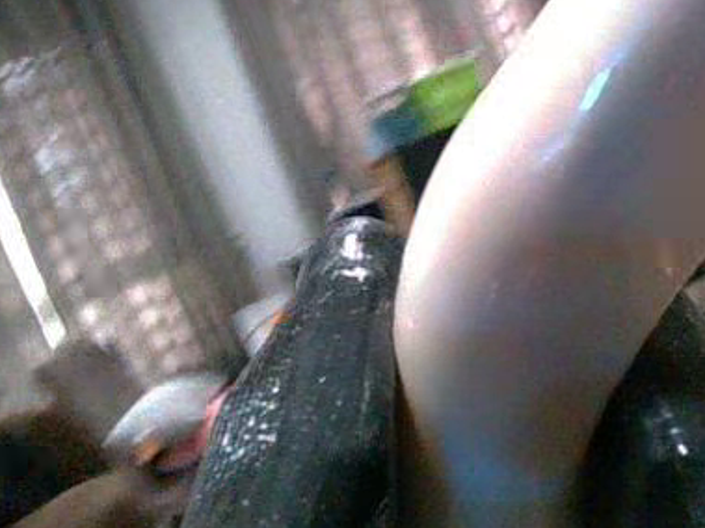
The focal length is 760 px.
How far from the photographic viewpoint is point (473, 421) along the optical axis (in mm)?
63

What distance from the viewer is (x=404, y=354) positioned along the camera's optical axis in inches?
2.57

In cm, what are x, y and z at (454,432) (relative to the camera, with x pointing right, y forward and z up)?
(0.9, 6.4, -1.4)

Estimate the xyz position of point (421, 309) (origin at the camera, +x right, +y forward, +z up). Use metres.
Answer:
(0.006, 0.063, -0.004)

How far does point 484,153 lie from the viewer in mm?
60

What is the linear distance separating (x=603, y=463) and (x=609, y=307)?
1.4cm

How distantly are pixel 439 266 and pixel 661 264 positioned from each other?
1.8 centimetres

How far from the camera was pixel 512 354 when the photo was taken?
6.0 centimetres

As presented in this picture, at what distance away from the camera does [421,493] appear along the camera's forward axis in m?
0.067

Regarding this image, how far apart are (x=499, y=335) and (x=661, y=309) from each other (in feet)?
0.045

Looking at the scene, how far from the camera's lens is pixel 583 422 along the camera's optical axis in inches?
2.48

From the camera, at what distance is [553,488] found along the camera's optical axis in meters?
0.065

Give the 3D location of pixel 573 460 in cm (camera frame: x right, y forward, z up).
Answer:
(1.9, 6.4, -1.7)

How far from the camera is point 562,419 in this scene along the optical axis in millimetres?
63

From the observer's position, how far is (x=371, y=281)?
0.239 ft

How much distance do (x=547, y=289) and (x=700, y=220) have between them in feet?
0.044
